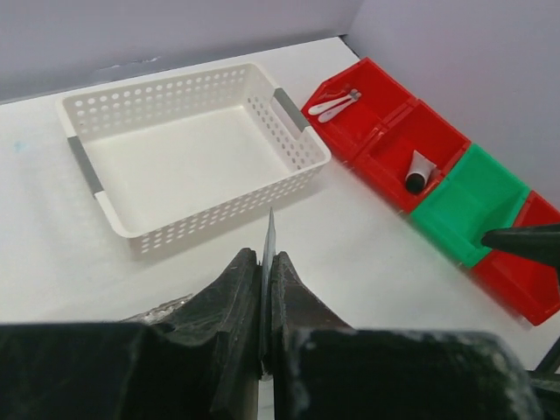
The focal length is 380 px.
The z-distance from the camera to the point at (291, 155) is 58 cm.
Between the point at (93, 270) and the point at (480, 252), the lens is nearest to the point at (93, 270).
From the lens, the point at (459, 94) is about 73 cm away.
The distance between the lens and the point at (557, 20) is 57 cm.
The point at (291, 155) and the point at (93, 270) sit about 31 cm from each other.
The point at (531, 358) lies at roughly 54 cm from the camera.
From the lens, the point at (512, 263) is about 62 cm away.
